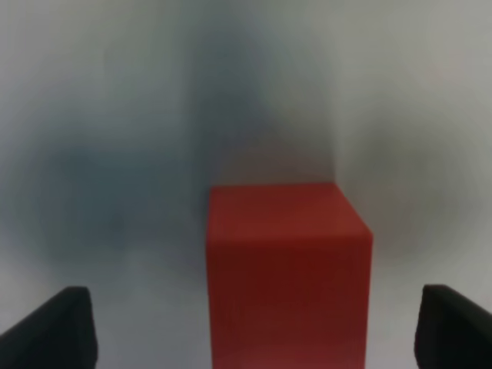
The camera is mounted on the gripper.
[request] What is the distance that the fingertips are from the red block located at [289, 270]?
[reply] 0.013 m.
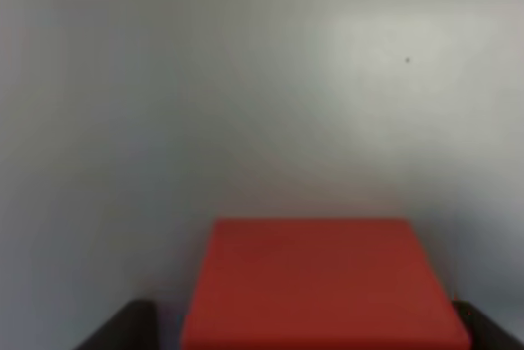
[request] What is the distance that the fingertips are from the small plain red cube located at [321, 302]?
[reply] 0.039 m.
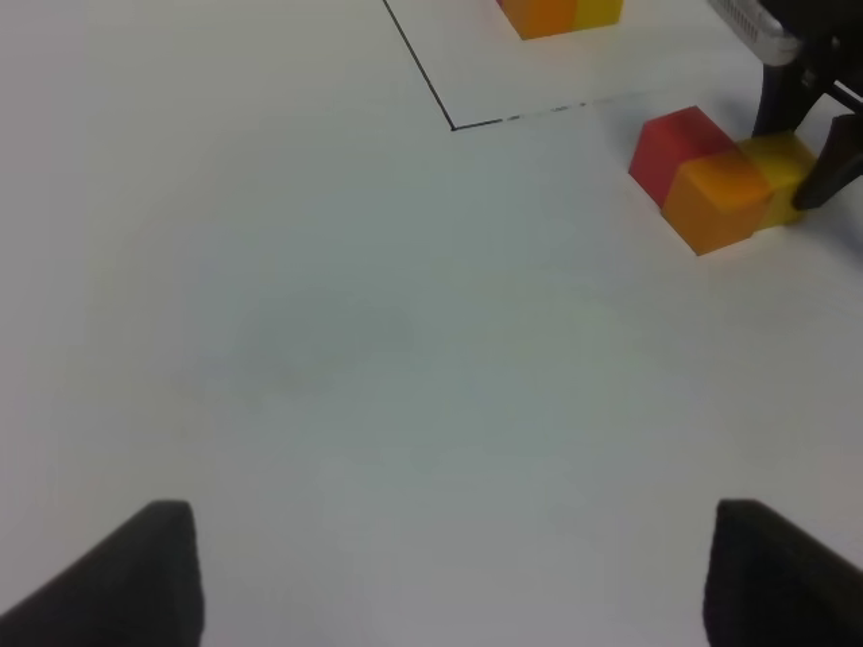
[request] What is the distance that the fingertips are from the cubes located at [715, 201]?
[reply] 0.367 m.
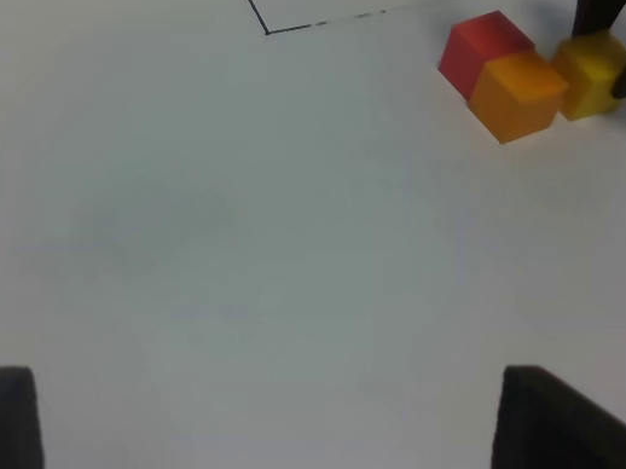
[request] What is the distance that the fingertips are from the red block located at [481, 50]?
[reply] 0.401 m.
